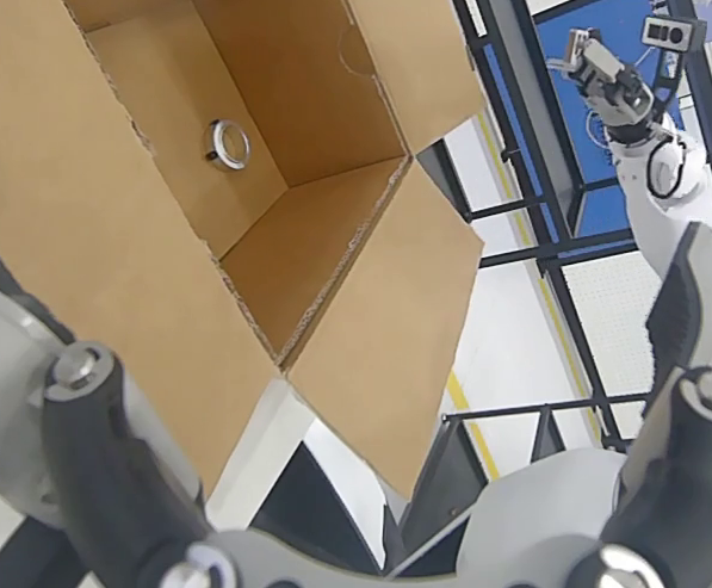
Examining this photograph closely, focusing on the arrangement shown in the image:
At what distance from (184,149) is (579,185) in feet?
3.809

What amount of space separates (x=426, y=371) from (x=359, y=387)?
0.080 meters

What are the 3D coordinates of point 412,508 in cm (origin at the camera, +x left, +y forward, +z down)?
(-17.0, 179.8, 63.7)

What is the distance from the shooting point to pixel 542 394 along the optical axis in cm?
311.1

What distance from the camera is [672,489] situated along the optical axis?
0.241 feet

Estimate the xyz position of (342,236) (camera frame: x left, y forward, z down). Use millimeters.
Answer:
(10, 457, -45)

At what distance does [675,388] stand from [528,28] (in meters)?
1.435

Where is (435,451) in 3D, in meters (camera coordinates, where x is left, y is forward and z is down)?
(-0.271, 2.002, 0.527)

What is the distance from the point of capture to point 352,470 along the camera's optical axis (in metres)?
1.095

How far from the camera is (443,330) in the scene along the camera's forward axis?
478mm

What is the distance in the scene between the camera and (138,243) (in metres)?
0.256

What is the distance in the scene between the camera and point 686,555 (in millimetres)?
67

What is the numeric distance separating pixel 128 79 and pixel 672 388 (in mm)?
483

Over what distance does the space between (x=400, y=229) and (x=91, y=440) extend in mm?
421

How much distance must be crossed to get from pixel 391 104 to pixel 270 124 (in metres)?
0.139

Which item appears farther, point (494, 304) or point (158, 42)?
point (494, 304)

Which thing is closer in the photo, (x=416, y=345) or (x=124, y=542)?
(x=124, y=542)

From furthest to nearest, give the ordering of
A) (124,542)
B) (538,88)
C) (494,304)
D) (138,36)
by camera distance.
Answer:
(494,304) → (538,88) → (138,36) → (124,542)

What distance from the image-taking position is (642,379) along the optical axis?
3.573 metres

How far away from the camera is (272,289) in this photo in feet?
1.405

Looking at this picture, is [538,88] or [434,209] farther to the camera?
[538,88]

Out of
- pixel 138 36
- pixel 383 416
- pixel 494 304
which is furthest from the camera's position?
pixel 494 304

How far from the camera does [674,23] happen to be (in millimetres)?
580
